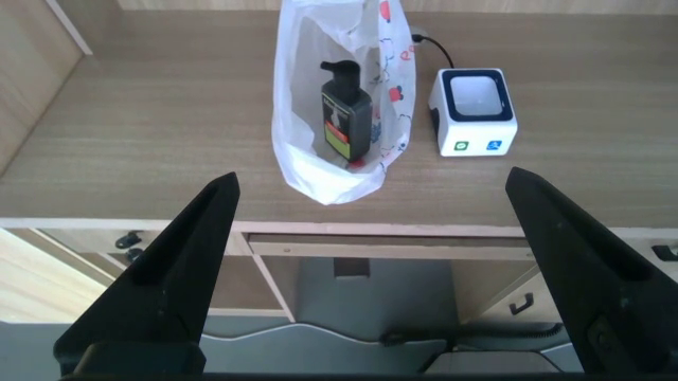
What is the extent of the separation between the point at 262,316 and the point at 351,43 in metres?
0.835

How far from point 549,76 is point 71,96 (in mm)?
798

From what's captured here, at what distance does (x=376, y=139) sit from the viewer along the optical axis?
48.3cm

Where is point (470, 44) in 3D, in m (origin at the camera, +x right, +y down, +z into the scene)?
(0.244, -0.286, 0.640)

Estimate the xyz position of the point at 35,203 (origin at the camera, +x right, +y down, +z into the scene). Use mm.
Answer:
(-400, 5, 456)

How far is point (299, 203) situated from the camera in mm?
454

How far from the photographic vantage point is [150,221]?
1.453 feet

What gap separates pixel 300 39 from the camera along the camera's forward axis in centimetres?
53.2

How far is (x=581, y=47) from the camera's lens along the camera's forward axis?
0.640 metres

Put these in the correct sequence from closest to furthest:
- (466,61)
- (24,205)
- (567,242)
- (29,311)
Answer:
(567,242) → (24,205) → (466,61) → (29,311)

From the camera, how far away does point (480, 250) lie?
1.734 ft

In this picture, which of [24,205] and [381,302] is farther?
[381,302]

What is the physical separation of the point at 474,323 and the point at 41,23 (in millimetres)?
1163

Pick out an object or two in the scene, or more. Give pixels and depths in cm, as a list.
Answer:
- bag (307, 159): 37.2 cm

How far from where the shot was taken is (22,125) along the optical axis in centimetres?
51.3

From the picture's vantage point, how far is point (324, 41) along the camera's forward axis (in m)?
0.589

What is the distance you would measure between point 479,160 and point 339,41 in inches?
12.24

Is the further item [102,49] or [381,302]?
[381,302]
